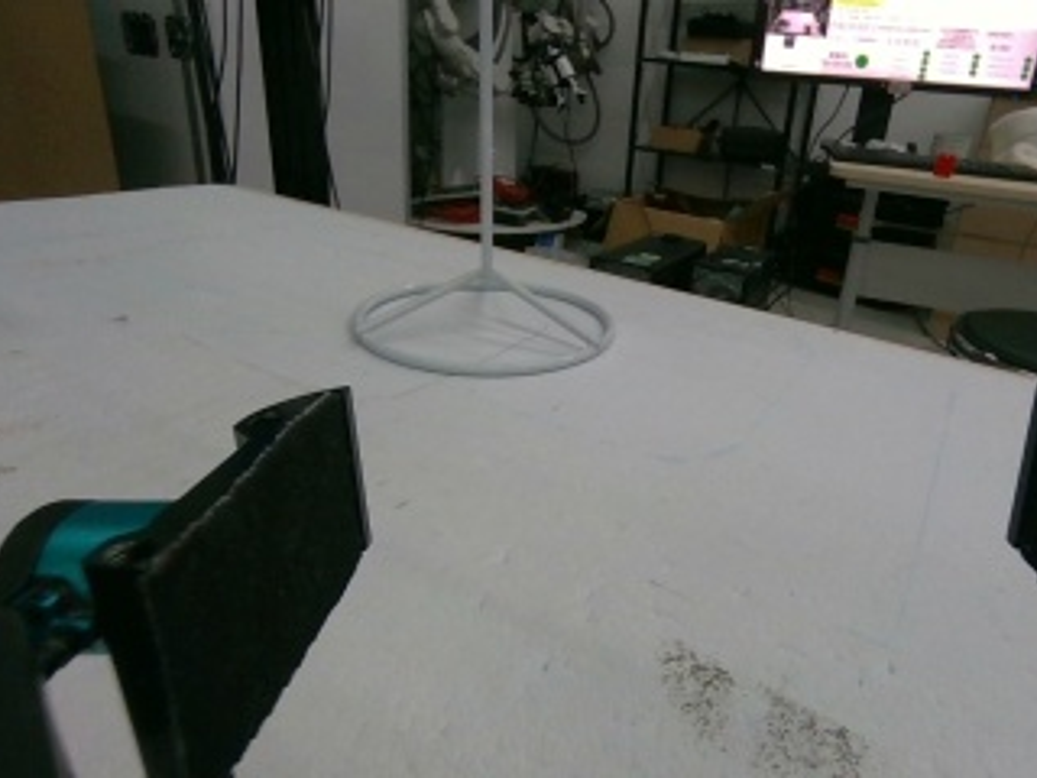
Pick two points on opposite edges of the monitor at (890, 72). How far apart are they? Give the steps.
Actual size ≈ 53.3 cm
Edge pixels: (776, 72), (1035, 72)
Size in pixels = 1035 - 776 = 259 px
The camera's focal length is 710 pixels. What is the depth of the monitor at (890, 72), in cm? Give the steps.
Depth = focal length · actual size / size in pixels = 710 · 53.3 / 259 = 146.1 cm
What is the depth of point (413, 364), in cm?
32.2
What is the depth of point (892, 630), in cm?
19.0
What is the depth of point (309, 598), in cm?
7.3
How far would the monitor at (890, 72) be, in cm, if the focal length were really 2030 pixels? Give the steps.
Depth = focal length · actual size / size in pixels = 2030 · 53.3 / 259 = 417.8 cm
